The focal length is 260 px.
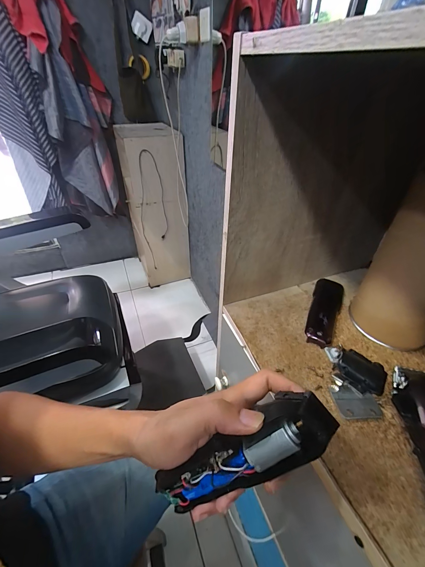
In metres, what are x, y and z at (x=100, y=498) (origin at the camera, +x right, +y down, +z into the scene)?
(-0.187, 0.360, 0.434)

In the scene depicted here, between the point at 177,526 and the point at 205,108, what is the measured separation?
1484mm

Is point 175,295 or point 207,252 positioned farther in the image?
point 175,295

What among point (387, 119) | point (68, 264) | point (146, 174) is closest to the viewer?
point (387, 119)

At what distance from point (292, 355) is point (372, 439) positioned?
11.1 cm

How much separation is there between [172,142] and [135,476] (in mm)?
1307

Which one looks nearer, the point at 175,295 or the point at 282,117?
the point at 282,117

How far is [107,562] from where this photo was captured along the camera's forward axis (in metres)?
0.38

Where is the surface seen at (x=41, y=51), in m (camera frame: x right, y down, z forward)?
(-0.703, -0.955, 1.064)

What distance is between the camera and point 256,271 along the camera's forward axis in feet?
1.22

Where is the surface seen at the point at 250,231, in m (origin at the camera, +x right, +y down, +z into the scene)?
(0.048, -0.066, 0.326)

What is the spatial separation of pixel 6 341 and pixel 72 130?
1276 millimetres

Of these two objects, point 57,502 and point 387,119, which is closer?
point 387,119

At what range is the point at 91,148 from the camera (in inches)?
53.99

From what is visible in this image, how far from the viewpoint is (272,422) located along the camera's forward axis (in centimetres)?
18.6

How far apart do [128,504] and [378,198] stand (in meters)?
0.63

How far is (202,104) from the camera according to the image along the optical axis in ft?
3.39

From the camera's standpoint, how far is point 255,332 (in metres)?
0.35

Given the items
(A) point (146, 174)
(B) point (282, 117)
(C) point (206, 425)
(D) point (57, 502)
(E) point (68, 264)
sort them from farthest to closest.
(E) point (68, 264) > (A) point (146, 174) > (D) point (57, 502) > (B) point (282, 117) > (C) point (206, 425)

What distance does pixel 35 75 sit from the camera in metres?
1.12

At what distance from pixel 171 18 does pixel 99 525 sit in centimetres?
160.1

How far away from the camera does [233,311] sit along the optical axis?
0.38 m

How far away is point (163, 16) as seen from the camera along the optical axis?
117.8 centimetres
